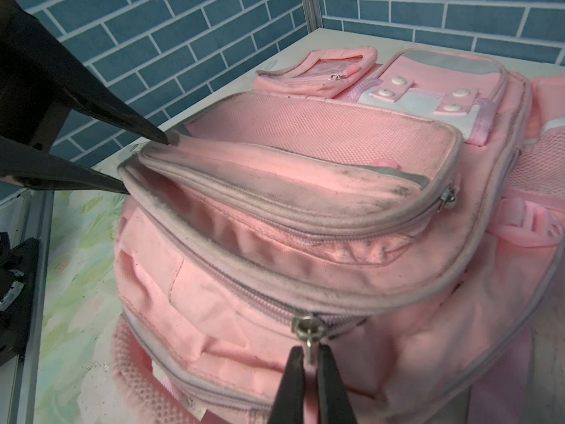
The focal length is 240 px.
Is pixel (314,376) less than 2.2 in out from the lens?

no

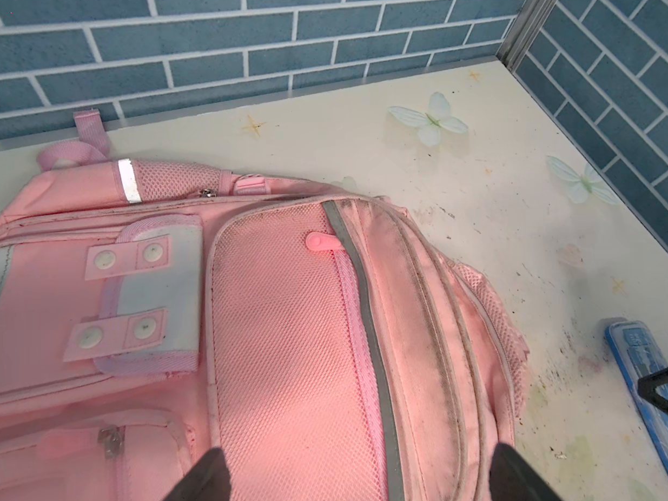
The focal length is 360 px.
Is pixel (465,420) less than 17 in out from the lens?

yes

